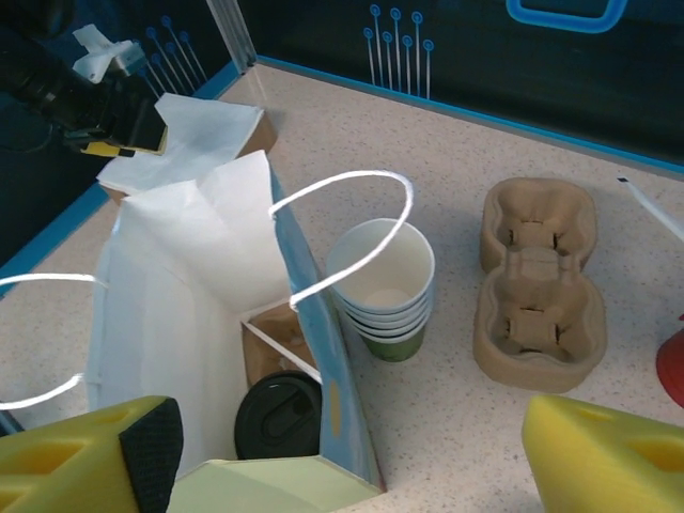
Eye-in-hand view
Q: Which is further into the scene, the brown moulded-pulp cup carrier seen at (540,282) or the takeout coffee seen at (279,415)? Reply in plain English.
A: The brown moulded-pulp cup carrier, I'd say.
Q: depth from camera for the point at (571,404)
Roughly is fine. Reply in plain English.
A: Looks like 3 inches.
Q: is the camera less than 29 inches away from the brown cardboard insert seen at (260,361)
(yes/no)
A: yes
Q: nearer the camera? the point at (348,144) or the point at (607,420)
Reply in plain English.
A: Should be the point at (607,420).
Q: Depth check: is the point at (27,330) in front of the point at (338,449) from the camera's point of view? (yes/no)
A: no
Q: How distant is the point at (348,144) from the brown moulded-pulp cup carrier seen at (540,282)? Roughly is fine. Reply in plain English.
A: They're about 15 inches apart.
